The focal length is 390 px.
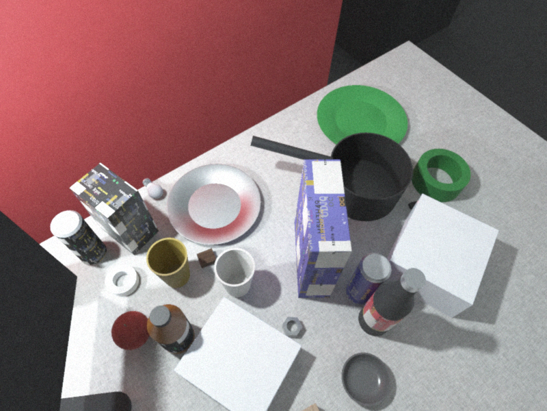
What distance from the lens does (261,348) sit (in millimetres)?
664

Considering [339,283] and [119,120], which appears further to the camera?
[119,120]

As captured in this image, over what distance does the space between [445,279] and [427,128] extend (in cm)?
44.3

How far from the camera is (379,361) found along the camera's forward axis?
2.260 feet

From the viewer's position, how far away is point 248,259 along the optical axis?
2.341 feet

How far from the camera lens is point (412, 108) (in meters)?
1.021

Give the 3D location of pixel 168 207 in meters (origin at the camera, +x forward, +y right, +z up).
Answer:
(0.837, -0.223, -0.004)

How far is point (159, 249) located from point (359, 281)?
14.34 inches

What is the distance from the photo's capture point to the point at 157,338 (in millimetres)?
614

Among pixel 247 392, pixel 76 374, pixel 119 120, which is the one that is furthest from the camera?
pixel 119 120

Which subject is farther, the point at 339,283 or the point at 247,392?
the point at 339,283

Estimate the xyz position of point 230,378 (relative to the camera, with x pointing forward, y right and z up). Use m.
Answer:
(0.640, -0.069, -0.280)

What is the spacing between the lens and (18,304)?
1.652ft

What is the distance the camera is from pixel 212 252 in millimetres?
791

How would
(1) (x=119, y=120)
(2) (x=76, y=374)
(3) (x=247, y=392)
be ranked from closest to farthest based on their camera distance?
(3) (x=247, y=392) < (2) (x=76, y=374) < (1) (x=119, y=120)

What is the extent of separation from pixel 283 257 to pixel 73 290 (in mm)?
386

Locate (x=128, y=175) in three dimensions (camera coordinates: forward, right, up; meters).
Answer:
(1.269, -0.468, 0.096)

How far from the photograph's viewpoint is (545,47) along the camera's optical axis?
84.49 inches

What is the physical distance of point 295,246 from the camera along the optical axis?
81.5cm

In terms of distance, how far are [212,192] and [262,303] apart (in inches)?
10.62

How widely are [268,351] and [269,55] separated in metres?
0.952

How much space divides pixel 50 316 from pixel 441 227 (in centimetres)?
68.1

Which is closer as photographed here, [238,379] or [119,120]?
[238,379]
